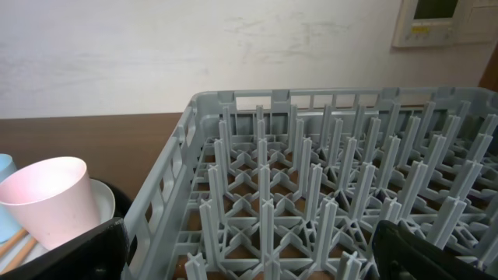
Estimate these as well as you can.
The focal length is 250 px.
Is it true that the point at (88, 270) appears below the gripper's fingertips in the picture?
yes
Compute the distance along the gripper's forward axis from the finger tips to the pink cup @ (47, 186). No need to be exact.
16 centimetres
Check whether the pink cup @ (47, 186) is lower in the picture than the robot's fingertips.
no
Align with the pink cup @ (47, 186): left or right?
left
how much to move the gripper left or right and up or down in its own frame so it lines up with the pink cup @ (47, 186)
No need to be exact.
23 centimetres left, then 10 centimetres down
